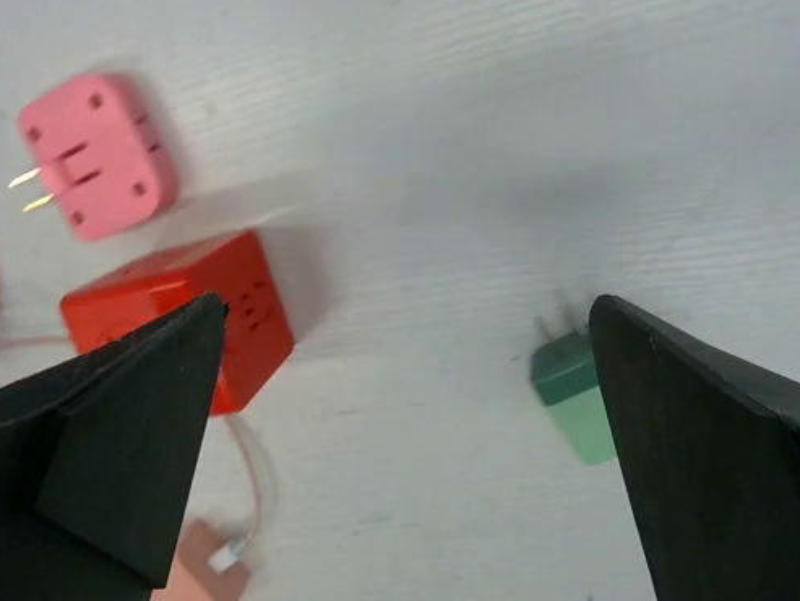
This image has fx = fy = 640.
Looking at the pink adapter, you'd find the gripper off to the right in this shot.
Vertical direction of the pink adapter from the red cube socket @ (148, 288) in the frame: up
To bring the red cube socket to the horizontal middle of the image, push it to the right.
